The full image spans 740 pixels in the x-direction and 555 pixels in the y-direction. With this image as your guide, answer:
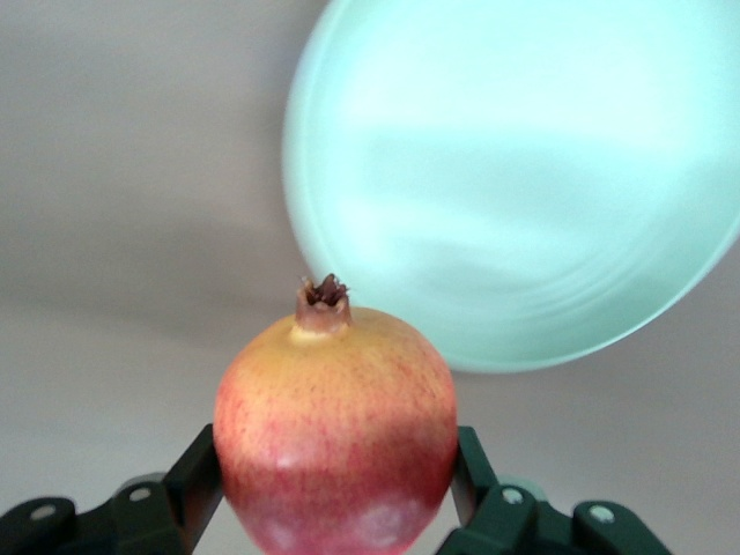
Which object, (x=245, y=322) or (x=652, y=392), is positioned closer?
(x=245, y=322)

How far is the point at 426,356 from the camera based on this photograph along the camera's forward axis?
0.450 ft

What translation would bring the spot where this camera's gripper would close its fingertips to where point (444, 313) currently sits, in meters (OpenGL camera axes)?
(0.052, 0.040, -0.097)

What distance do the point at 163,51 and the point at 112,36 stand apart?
2.3 cm

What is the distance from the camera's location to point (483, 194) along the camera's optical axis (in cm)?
23.8

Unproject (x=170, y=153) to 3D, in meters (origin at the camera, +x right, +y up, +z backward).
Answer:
(-0.103, 0.064, -0.227)

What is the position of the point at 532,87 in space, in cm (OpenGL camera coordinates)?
(7.8, 9.4, -21.7)

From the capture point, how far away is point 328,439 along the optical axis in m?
0.117

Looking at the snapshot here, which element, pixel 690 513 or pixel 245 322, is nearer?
pixel 245 322

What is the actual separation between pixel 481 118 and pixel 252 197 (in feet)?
0.408

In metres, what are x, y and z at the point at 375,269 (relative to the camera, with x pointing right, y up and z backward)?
(0.001, 0.005, -0.249)

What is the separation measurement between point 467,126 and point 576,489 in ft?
0.909

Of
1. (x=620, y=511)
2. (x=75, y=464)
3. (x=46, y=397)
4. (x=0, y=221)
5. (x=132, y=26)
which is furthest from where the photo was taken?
(x=75, y=464)

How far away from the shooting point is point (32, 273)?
0.827 ft

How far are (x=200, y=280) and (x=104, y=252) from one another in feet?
0.177

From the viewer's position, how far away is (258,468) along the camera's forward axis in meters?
0.119

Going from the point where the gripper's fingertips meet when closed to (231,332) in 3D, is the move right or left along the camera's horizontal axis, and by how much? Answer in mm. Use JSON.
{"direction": "left", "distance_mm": 75}

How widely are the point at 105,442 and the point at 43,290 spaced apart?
11.5 cm

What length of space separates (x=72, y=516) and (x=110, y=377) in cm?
20.1

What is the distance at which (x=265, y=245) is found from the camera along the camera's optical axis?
249 mm

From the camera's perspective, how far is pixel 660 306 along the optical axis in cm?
24.2

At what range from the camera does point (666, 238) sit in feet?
0.792

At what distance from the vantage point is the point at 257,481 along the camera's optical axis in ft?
0.391

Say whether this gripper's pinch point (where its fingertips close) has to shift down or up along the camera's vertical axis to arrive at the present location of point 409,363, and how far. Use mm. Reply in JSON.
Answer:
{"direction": "up", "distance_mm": 35}

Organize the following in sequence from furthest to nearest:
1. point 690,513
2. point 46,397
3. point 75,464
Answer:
point 690,513 → point 75,464 → point 46,397

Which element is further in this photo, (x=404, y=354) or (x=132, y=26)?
(x=132, y=26)

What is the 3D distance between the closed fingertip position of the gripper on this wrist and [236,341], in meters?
0.133
